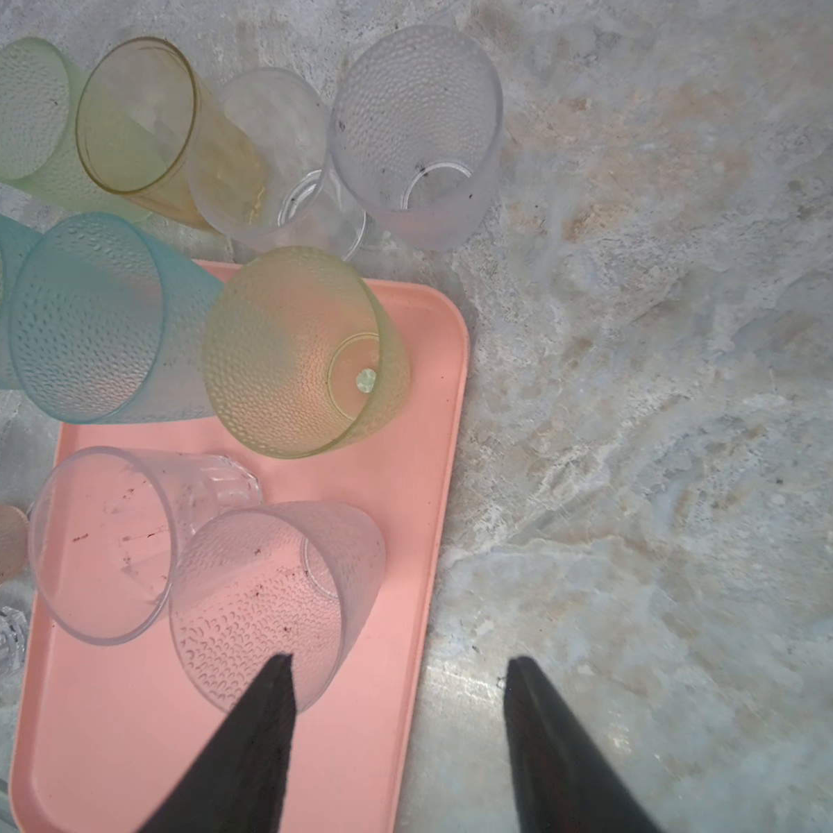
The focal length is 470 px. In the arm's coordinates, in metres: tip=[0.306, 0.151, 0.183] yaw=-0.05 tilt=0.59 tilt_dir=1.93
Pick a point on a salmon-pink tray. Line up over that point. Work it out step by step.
Salmon-pink tray: pixel (118, 724)
Spot straight below the gripper: (476, 535)
Gap right in the image ≈ -0.242 m
Gap up in the image ≈ -0.127 m
Image right, in the arm's axes = (cos(yaw), sin(yaw)) = (cos(-0.05), sin(-0.05)) = (0.999, -0.050)
Image up, in the arm's axes = (-sin(yaw), cos(yaw)) = (0.050, 0.999)
Move = gap right × image right + gap up × image up = -0.242 × (0.999, -0.050) + (-0.127) × (0.050, 0.999) = (-0.248, -0.115) m
Goal = tip + move = (0.306, 0.151) + (-0.248, -0.115) = (0.058, 0.036) m
Length of the move = √((-0.248)² + (-0.115)²) = 0.273 m
Lined up already (within 0.02 m)? 0.273 ≥ 0.02, so no
